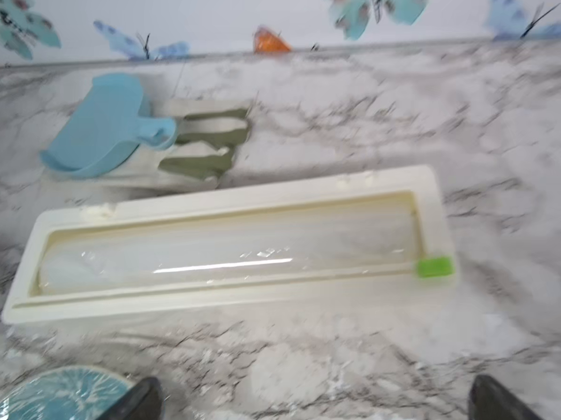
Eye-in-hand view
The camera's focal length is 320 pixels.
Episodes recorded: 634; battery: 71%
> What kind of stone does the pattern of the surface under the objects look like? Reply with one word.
Marble
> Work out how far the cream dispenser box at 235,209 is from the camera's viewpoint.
0.254m.
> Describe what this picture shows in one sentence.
A long cream dispenser holding a pale roll lies on a veined surface, with a blue scoop-shaped tool and a dull green fork-like tool behind it and part of a round patterned item at the lower left.
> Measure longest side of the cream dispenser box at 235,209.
0.337m.
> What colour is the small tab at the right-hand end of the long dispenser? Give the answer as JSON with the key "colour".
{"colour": "green"}
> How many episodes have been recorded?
634 episodes
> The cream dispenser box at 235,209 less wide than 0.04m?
No.
